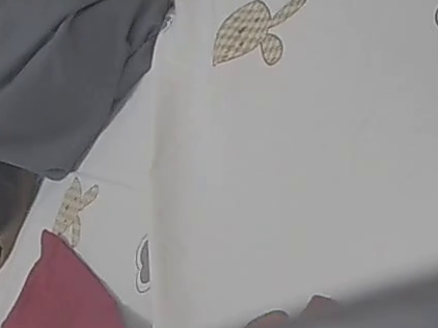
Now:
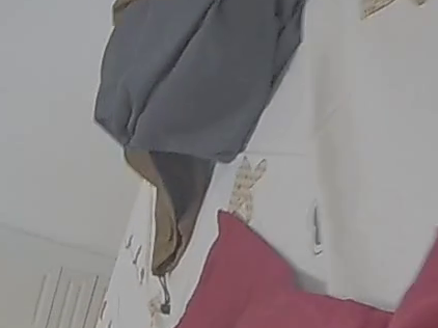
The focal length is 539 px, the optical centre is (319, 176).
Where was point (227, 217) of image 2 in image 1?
[52, 238]
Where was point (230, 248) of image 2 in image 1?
[53, 271]
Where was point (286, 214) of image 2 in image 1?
[114, 245]
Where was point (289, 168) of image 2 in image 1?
[121, 199]
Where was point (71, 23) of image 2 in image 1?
out of view
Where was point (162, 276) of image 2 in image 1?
out of view
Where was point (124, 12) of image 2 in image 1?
out of view
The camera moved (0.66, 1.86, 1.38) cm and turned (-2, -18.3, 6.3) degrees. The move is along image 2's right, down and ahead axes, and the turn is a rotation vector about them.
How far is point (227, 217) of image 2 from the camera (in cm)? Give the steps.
In image 1: (52, 238)
Lens distortion: too large to triangulate
Estimated depth ≈ 48.9 cm
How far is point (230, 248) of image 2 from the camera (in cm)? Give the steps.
In image 1: (53, 271)
Lens distortion: too large to triangulate
Estimated depth ≈ 46.2 cm
